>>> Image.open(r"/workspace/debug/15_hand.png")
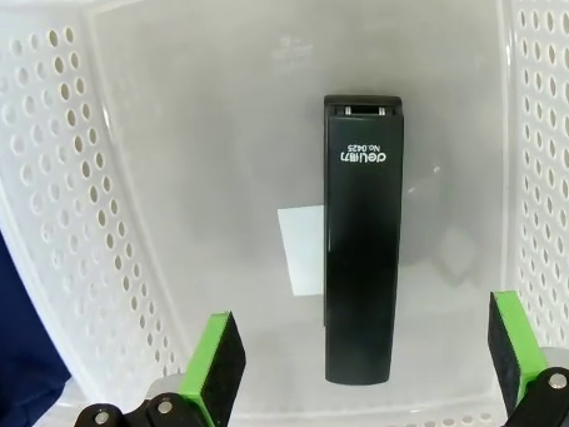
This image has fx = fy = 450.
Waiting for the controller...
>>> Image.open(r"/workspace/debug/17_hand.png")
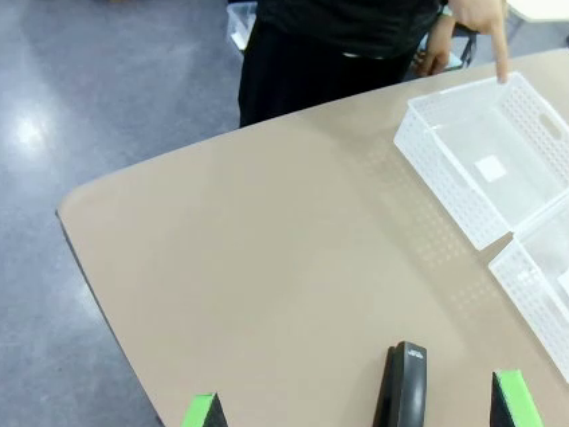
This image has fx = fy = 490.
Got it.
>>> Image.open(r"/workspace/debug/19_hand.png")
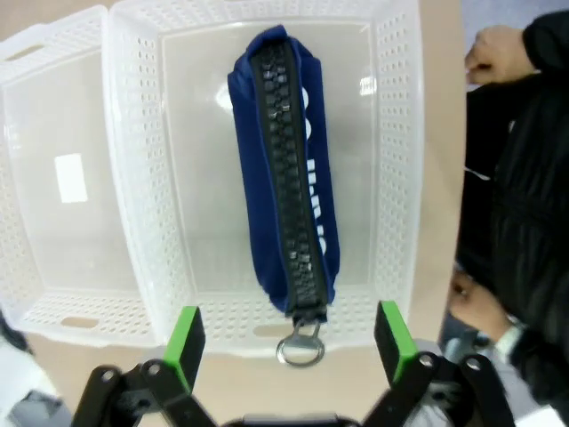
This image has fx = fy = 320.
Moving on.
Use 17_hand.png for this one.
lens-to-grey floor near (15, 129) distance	1554 millimeters
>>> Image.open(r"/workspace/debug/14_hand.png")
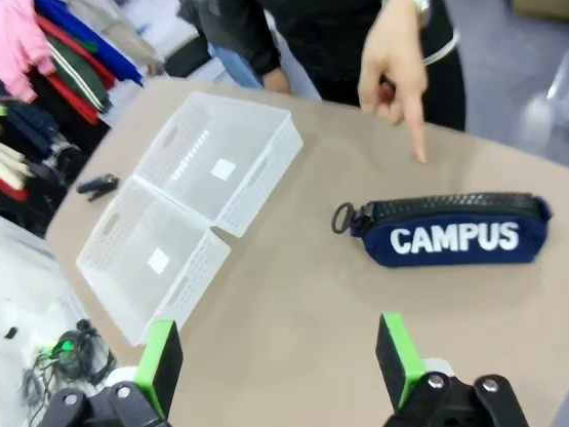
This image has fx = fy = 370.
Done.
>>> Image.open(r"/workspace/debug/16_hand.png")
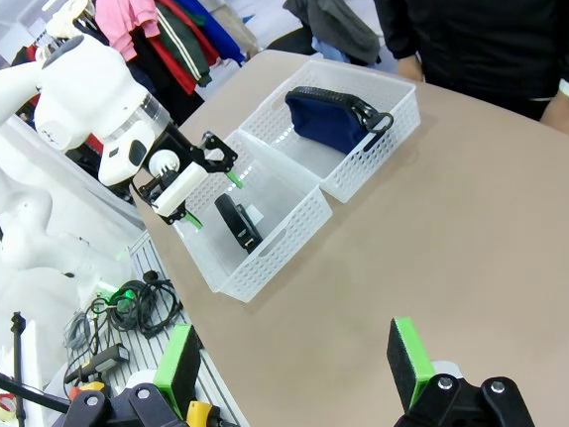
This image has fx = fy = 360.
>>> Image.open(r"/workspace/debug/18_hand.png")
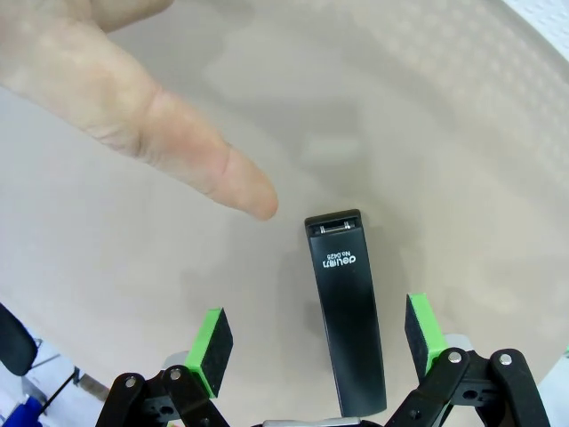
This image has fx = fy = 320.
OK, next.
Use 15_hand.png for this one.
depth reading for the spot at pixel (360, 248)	168 millimeters
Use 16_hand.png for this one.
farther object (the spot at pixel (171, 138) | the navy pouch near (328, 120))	The navy pouch near (328, 120)
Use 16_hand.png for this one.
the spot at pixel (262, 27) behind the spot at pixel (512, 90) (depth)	3475 millimeters
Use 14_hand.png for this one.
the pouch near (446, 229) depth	399 millimeters
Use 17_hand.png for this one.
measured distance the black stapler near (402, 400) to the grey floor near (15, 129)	1638 millimeters
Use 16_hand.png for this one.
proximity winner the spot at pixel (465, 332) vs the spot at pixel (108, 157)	The spot at pixel (465, 332)
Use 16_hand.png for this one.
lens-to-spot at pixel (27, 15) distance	2776 millimeters
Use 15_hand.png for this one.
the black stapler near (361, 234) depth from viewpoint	166 millimeters
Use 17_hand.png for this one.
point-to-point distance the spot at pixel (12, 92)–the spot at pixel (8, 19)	511 millimeters
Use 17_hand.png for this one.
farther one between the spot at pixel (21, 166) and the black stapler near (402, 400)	The spot at pixel (21, 166)
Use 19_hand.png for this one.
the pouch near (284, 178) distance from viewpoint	185 millimeters
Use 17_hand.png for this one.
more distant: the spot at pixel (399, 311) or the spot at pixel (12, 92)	The spot at pixel (12, 92)
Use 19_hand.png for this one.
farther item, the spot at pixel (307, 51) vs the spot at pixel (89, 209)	The spot at pixel (89, 209)
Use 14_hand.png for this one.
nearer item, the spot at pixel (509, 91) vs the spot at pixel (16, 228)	The spot at pixel (509, 91)
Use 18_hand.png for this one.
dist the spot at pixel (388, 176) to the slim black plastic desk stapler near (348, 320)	84 millimeters
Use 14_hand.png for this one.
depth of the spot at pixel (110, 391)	89 millimeters
